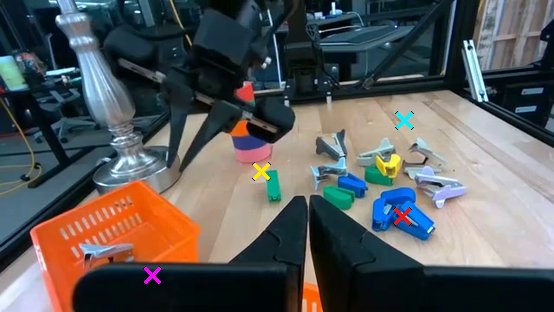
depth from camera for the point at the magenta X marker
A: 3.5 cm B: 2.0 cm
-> A
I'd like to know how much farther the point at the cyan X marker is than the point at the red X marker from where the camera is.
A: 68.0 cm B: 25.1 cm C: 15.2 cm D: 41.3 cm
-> B
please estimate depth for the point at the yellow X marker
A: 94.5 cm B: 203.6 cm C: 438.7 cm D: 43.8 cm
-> D
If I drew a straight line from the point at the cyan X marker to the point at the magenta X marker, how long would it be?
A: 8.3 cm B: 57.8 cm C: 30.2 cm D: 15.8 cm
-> B
